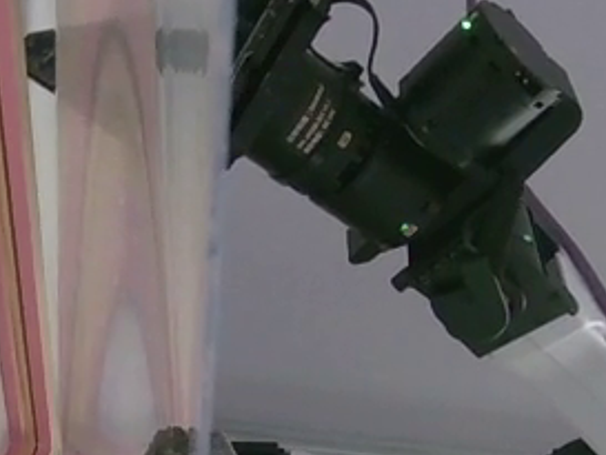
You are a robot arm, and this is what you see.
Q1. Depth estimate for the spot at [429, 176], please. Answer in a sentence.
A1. I'd estimate 43.8cm.

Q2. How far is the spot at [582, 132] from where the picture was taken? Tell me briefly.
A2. 79.2cm, roughly.

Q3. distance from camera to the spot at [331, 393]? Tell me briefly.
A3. About 96.9cm from the camera.

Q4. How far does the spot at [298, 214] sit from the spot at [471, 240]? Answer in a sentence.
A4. My estimate is 41.6cm.

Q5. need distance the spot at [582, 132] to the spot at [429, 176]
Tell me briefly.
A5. Estimated: 40.0cm.

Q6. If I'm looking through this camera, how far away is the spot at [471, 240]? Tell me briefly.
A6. Depth: 44.7cm.

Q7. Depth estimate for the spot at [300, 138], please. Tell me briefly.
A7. Estimated at 41.9cm.

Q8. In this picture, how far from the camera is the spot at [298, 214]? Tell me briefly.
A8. Roughly 85.2cm.

